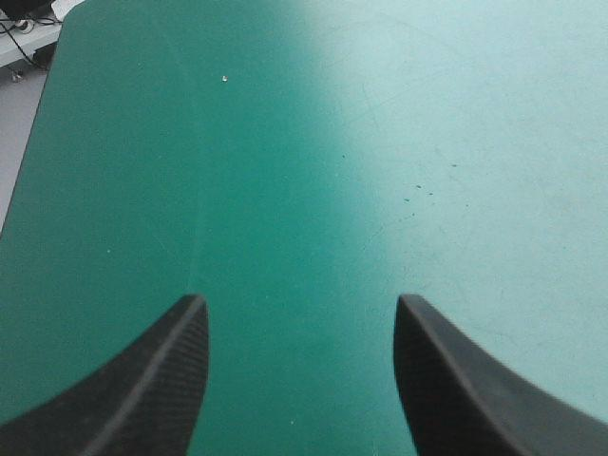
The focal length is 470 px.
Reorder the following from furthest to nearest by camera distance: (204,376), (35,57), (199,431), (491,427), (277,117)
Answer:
(35,57), (277,117), (199,431), (204,376), (491,427)

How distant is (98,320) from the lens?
351 millimetres

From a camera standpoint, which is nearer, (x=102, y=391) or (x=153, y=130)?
(x=102, y=391)

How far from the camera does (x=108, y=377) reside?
79 millimetres

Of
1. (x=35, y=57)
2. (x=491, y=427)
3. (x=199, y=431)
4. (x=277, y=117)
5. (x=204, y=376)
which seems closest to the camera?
(x=491, y=427)

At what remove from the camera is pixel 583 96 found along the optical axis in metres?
0.337

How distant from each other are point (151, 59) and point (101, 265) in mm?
255

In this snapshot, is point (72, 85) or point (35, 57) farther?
point (35, 57)

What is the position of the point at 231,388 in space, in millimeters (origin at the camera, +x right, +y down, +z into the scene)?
(-43, 114, 294)

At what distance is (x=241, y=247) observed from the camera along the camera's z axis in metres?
0.350

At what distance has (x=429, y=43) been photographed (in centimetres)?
41.2

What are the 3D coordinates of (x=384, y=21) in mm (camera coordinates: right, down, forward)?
(80, -173, 446)

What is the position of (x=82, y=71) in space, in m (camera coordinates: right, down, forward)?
(-0.252, -0.155, 0.550)

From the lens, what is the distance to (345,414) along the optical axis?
0.267 m

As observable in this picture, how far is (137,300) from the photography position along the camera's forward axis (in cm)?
35.0

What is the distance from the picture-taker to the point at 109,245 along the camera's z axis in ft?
1.275

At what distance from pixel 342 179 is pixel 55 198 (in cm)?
27.3

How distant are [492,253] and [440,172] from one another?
7.1 centimetres

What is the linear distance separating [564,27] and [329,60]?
19.3cm

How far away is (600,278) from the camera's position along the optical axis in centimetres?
26.8

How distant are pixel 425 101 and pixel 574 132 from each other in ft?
0.353

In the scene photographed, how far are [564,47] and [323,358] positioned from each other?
298 mm

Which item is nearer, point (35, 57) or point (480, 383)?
point (480, 383)
